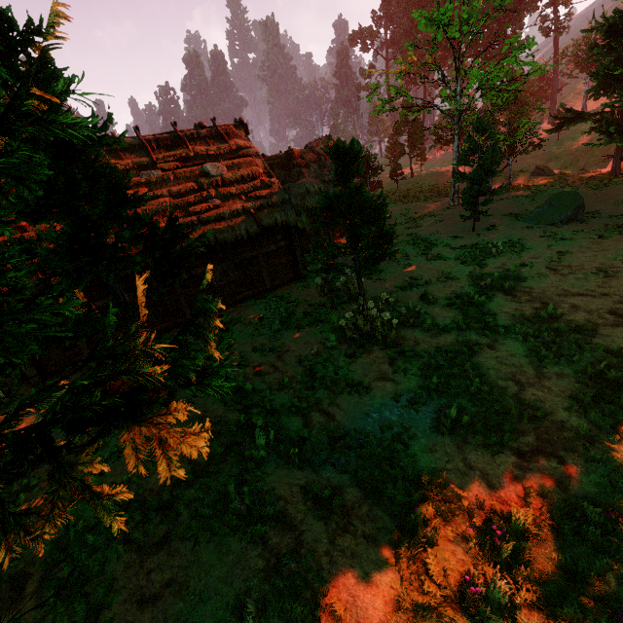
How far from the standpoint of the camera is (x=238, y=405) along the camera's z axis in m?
7.66

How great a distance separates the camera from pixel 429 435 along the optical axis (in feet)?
21.4

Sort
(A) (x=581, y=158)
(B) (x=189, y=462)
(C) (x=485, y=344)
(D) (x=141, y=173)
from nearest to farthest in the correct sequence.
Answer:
(B) (x=189, y=462)
(C) (x=485, y=344)
(D) (x=141, y=173)
(A) (x=581, y=158)

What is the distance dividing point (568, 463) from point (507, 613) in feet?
9.73

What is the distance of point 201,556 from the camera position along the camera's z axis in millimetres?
4516

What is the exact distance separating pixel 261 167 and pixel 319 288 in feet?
22.7

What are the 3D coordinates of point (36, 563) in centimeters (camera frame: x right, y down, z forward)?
(-472, 432, 534)

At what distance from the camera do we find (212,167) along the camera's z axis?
1439cm

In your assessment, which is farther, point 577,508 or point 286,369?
point 286,369

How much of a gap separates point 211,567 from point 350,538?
200 centimetres

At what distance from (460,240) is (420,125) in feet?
87.3

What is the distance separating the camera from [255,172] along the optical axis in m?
15.1

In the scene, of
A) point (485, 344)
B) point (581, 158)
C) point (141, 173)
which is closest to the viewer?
point (485, 344)

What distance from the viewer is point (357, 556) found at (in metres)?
4.32

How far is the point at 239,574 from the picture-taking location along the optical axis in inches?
165

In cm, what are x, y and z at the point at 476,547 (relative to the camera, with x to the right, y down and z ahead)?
(239, 342, 452)

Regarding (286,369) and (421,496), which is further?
(286,369)

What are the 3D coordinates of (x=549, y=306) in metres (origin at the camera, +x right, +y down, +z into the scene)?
(7.25, -0.16, 9.49)

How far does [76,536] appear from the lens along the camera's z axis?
5.49 meters

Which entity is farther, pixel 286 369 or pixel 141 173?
pixel 141 173

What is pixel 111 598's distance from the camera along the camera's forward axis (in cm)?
432

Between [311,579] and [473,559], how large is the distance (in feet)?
7.67

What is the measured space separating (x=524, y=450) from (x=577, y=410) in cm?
168
